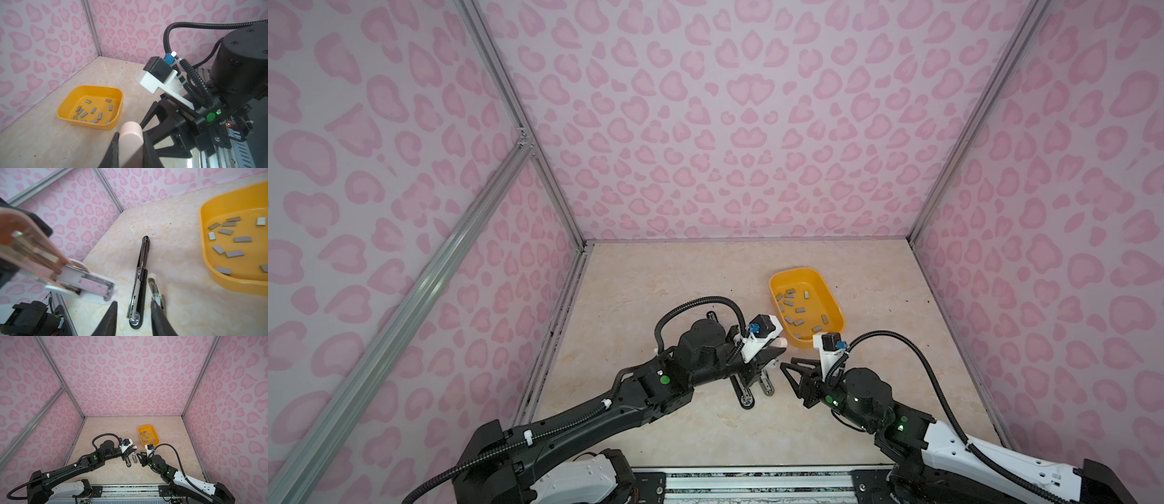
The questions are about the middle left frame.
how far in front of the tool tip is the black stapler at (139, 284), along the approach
~5.5in
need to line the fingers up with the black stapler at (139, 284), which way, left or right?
Right
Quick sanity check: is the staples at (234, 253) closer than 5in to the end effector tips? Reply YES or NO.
NO
